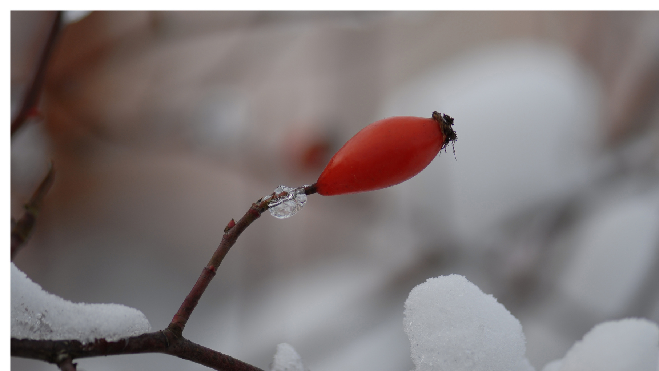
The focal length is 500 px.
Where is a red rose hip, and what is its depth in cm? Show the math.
Position in the image: (385, 153)
Endpoints: (316, 186), (453, 122)
Apparent span = sqrt((453 - 316)**2 + (186 - 122)**2) = 151 px
True span ~ 2.1 cm
Distance from the camera = focal length * true span / apparent span = 500 * 2.1 / 151 = 7.0 cm
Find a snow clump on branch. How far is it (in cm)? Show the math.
Position in the image: (67, 316)
Endpoints: (10, 304), (149, 331)
Apparent span = sqrt((149 - 10)**2 + (331 - 304)**2) = 142 px
True span ~ 2.1 cm
Distance from the camera = focal length * true span / apparent span = 500 * 2.1 / 142 = 7.4 cm
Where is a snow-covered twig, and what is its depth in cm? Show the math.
Position in the image: (165, 335)
Endpoints: (13, 355), (313, 191)
Apparent span = sqrt((313 - 13)**2 + (355 - 191)**2) = 342 px
True span ~ 4.8 cm
Distance from the camera = focal length * true span / apparent span = 500 * 4.8 / 342 = 7.0 cm
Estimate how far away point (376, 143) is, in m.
0.070
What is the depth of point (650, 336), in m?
0.103
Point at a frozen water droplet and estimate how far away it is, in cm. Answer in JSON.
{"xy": [286, 201], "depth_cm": 7.7}
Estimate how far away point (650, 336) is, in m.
0.103
